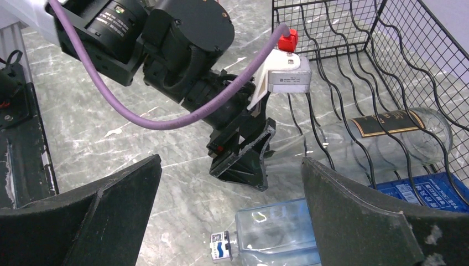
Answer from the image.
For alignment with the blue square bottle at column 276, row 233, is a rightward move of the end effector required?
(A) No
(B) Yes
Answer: (B) Yes
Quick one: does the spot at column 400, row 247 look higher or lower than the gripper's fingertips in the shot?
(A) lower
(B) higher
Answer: (A) lower
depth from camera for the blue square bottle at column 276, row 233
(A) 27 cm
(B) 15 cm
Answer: (A) 27 cm
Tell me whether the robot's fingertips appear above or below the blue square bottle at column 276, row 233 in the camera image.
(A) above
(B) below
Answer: (A) above
